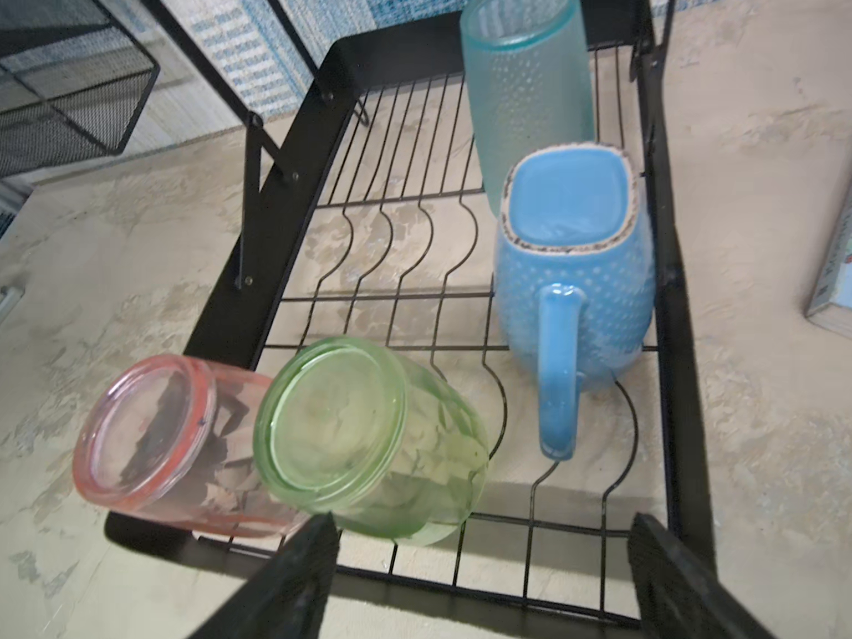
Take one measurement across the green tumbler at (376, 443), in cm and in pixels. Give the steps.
Actual size ≈ 11.2 cm
Edges: (265, 395), (482, 489)
Apparent size = √((482 - 265)² + (489 - 395)²) = 236 px
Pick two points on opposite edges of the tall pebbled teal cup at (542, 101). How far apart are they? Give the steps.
Actual size ≈ 6.8 cm
Edges: (470, 110), (591, 96)
Apparent size = √((591 - 470)² + (110 - 96)²) = 122 px
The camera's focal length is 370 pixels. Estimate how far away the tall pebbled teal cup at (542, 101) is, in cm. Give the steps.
Depth = focal length × actual size / apparent size = 370 × 6.8 / 122 = 20.6 cm
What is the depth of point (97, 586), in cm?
26.4
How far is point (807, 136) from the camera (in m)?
0.275
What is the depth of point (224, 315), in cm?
25.8
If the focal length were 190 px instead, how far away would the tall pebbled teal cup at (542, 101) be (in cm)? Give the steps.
Depth = focal length × actual size / apparent size = 190 × 6.8 / 122 = 10.6 cm
